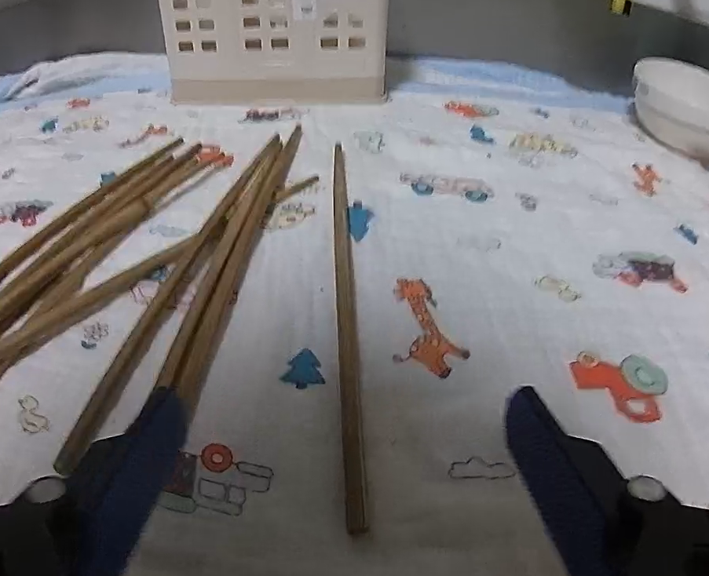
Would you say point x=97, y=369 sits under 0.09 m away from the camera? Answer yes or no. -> no
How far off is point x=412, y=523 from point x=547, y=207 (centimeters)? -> about 20.4 cm
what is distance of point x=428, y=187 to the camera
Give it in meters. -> about 0.283 m
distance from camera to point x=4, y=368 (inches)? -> about 6.7 in
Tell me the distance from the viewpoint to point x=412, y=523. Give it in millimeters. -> about 136 mm
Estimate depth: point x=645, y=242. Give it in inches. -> about 9.8 in
